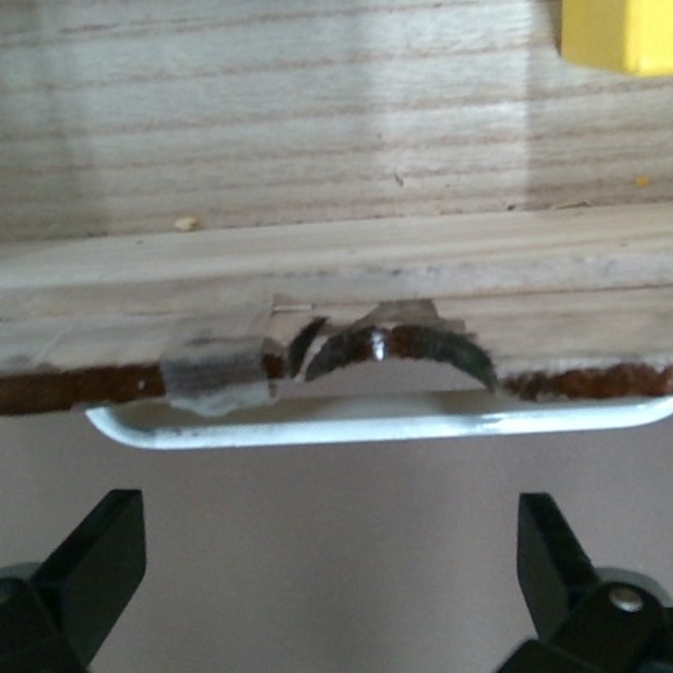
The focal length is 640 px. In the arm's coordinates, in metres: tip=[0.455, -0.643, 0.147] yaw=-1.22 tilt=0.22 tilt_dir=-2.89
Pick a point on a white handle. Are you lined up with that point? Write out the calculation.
White handle: pixel (389, 421)
Where the gripper would land: (344, 411)
Error right in the picture ≈ 0.016 m
Error up in the picture ≈ -0.004 m
Picture right, in the arm's axes = (cos(yaw), sin(yaw)) = (cos(-1.22), sin(-1.22)) = (0.344, -0.939)
Picture up, in the arm's axes = (-sin(yaw), cos(yaw)) = (0.939, 0.344)
Move = error right × picture right + error up × picture up = 0.016 × (0.344, -0.939) + (-0.004) × (0.939, 0.344) = (0.002, -0.016) m
New position = tip + move = (0.455, -0.643) + (0.002, -0.016) = (0.457, -0.659) m
Length of the move = √(0.002² + (-0.016)²) = 0.016 m
Lined up (within 0.02 m)? 0.016 < 0.02, so yes
